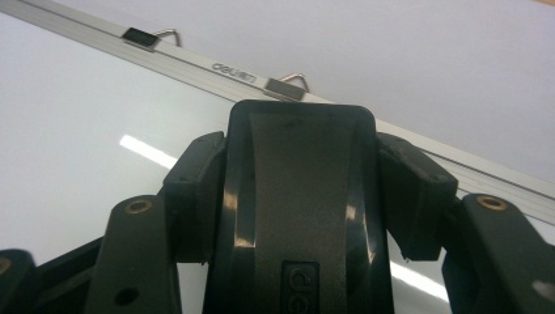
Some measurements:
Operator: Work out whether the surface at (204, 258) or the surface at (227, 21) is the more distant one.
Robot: the surface at (227, 21)
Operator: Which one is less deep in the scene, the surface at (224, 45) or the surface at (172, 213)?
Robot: the surface at (172, 213)
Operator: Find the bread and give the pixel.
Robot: bread not found
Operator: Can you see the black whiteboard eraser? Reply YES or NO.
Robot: YES
